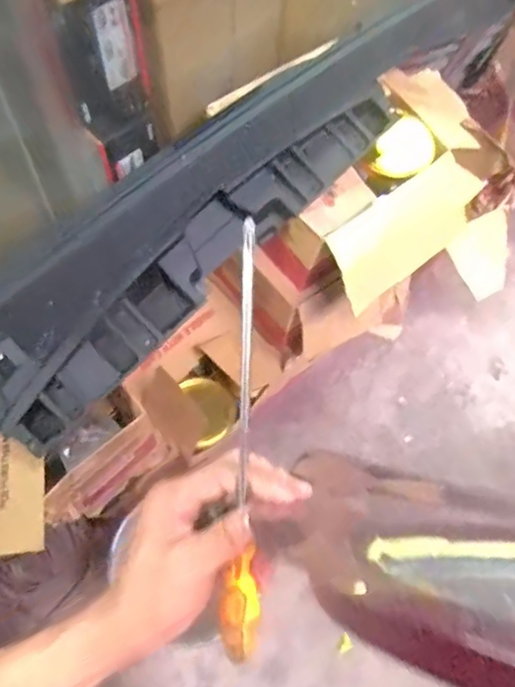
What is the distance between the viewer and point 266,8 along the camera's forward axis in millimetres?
1023

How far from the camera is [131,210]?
33.87 inches

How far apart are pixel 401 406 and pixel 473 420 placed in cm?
21.3

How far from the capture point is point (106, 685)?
1.142m

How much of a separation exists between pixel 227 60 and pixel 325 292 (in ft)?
1.528

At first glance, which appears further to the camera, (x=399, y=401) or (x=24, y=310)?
(x=399, y=401)

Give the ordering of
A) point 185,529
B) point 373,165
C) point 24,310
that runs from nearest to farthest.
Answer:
point 185,529, point 24,310, point 373,165

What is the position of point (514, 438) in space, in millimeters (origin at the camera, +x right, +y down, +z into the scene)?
(693, 256, 1488)

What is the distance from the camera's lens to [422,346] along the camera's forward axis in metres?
1.532

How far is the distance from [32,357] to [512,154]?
146.2cm

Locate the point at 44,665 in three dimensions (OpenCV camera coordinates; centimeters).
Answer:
(-13.3, 20.2, 33.9)

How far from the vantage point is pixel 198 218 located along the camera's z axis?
2.959ft

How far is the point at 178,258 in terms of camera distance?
35.81 inches

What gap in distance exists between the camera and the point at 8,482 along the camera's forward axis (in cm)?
83.6

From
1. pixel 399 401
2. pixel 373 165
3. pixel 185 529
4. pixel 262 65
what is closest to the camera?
pixel 185 529

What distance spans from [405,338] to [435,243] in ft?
1.707

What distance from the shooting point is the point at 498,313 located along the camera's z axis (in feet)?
5.317

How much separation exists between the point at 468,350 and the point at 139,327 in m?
1.010

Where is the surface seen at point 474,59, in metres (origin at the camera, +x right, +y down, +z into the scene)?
(0.604, -0.789, 1.568)

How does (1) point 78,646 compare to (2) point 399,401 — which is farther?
(2) point 399,401

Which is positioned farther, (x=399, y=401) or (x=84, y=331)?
(x=399, y=401)

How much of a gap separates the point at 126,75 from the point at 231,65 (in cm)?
20.5

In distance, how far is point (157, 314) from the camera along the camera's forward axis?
0.920m
